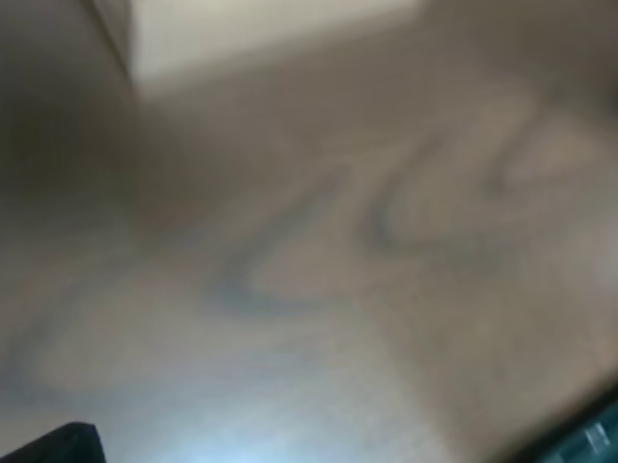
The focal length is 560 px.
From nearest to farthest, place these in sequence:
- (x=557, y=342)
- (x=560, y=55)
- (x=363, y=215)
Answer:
(x=363, y=215) → (x=557, y=342) → (x=560, y=55)

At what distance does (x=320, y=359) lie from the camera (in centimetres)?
31.2

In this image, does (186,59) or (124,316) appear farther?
(186,59)

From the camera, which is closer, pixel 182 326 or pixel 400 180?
pixel 182 326

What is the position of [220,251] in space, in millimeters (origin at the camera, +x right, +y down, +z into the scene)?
(-47, 11, 308)

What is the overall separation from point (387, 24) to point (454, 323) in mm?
199

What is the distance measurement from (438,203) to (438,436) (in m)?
0.144

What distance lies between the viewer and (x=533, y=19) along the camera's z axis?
408mm

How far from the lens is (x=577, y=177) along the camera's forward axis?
1.284 feet

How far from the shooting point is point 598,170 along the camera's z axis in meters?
0.399

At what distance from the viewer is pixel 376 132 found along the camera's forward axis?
1.151 ft

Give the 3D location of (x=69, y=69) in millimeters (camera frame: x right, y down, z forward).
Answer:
(-124, -84, 305)

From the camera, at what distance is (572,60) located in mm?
412

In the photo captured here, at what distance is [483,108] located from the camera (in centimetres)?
37.9

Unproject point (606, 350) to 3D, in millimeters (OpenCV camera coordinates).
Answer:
(209, 83, 369)

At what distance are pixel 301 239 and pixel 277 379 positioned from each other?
0.080 m

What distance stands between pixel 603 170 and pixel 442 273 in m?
0.163

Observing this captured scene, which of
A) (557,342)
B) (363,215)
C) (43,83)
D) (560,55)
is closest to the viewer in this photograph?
(43,83)

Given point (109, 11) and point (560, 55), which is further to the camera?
point (560, 55)

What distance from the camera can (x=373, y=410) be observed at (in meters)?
0.314

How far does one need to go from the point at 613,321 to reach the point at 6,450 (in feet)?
1.232

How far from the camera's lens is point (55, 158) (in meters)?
0.294

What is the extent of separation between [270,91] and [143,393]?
18.2 cm
